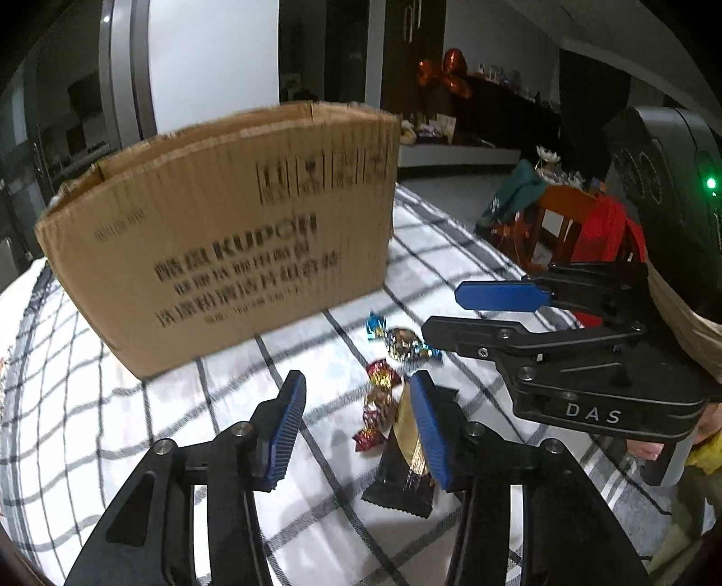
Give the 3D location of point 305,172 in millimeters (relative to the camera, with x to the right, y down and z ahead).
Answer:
(-29, -73, 137)

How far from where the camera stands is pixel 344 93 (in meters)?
2.31

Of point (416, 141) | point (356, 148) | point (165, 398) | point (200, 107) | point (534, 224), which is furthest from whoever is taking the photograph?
point (416, 141)

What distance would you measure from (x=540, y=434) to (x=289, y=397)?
18.0 centimetres

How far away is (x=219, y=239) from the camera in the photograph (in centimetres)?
13.7

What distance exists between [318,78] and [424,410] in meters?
3.71

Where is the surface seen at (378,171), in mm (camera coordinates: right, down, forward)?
(13, -85, 159)

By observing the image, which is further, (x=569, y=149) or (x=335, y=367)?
(x=569, y=149)

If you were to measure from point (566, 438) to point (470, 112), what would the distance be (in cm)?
298.6

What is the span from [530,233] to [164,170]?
55.8cm

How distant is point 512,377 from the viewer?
0.08 m

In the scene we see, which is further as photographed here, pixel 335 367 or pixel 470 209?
pixel 470 209

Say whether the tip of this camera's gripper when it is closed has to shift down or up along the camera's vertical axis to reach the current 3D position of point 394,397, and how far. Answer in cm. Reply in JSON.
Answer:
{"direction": "down", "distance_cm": 2.7}

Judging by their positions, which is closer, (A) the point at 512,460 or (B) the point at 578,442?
(A) the point at 512,460

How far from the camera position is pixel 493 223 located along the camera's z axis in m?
0.46

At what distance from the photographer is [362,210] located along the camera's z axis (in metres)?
0.17

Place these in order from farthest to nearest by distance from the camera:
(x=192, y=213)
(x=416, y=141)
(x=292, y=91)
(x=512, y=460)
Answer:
(x=292, y=91) > (x=416, y=141) > (x=192, y=213) > (x=512, y=460)

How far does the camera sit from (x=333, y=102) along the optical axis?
255.0cm

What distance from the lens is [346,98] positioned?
2.33 meters

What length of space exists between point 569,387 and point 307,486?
0.474ft

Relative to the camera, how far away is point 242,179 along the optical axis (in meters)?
0.12

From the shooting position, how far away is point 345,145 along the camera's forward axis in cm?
13.6

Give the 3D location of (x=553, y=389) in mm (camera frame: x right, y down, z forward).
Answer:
(59, 25, 66)

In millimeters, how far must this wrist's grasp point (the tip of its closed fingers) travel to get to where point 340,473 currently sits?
67

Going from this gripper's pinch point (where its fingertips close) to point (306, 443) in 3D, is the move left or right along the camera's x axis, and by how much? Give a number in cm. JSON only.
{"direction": "left", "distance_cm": 3.2}

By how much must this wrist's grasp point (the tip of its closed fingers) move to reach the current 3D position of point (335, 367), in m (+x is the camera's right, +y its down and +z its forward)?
(-0.016, 0.009, 0.066)

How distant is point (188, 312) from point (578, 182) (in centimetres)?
263.5
